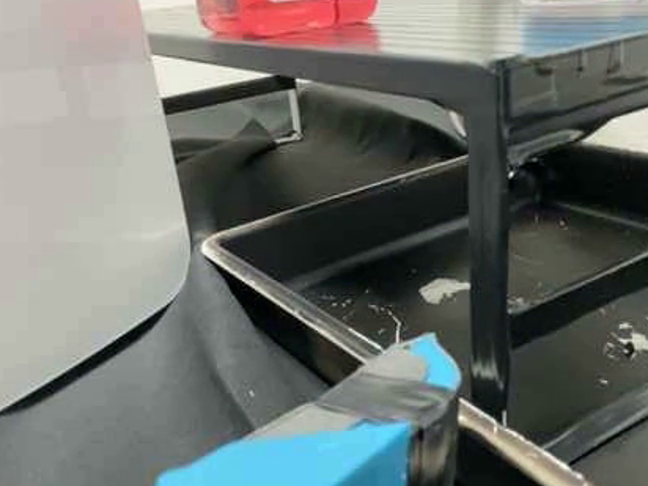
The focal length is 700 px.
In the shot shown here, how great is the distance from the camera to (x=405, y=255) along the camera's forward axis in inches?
17.34

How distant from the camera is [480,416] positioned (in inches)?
8.69

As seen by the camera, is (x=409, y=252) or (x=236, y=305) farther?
(x=409, y=252)

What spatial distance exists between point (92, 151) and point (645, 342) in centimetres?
27.3

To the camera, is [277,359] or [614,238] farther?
[614,238]

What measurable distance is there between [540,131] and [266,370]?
160 mm

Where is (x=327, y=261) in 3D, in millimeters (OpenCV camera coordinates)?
(2, 12, 426)

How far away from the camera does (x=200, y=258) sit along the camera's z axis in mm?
385

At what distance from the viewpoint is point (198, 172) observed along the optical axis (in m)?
0.56

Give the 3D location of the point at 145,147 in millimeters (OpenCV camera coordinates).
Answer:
(-90, -48, 362)

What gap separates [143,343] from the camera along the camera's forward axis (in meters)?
0.36

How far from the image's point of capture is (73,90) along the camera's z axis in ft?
1.07

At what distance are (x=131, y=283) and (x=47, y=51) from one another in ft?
0.39

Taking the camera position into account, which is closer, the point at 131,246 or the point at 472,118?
the point at 472,118

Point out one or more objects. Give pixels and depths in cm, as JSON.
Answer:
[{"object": "black tray", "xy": [310, 315], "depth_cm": 31.0}]

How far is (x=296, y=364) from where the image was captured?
1.084 ft

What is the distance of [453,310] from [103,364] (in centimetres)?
18.3

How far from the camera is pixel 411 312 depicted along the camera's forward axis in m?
0.37
